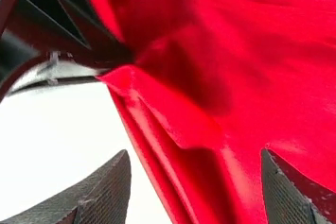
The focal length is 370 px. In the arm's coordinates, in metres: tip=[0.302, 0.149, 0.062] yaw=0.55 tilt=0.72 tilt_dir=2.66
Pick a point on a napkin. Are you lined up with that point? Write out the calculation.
Napkin: at (324, 23)
Where the gripper would land, going straight down: (234, 125)
Gap right in the image ≈ 0.040 m
Gap up in the image ≈ 0.053 m
Image right, in the arm's axes = (cos(yaw), sin(yaw)) = (cos(0.55), sin(0.55)) = (0.853, 0.523)
Image up, in the arm's axes = (-sin(yaw), cos(yaw)) = (-0.523, 0.853)
Move = gap right * image right + gap up * image up = 0.040 * (0.853, 0.523) + 0.053 * (-0.523, 0.853) = (0.006, 0.066) m
Target = tip + move = (0.302, 0.149) + (0.006, 0.066) = (0.308, 0.215) m
Distance to move = sqrt(0.006^2 + 0.066^2) = 0.066 m
Lined up (within 0.02 m)? 0.066 >= 0.02, so no
